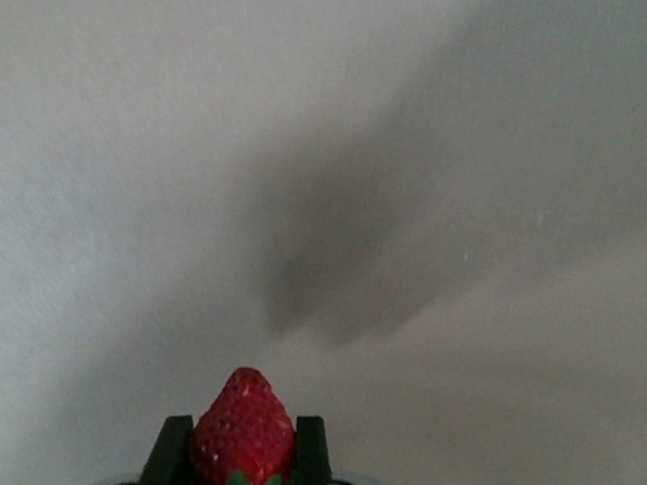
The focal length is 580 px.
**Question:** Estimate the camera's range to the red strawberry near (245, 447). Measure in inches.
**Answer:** 5.4 inches

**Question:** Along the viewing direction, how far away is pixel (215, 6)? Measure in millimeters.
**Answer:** 169 millimeters

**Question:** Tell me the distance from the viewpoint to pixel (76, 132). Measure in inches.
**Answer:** 7.1 inches

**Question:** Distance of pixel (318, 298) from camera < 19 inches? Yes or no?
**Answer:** Yes

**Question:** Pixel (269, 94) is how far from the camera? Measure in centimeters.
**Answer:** 17.8 centimeters

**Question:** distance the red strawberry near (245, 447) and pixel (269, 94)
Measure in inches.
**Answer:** 4.1 inches

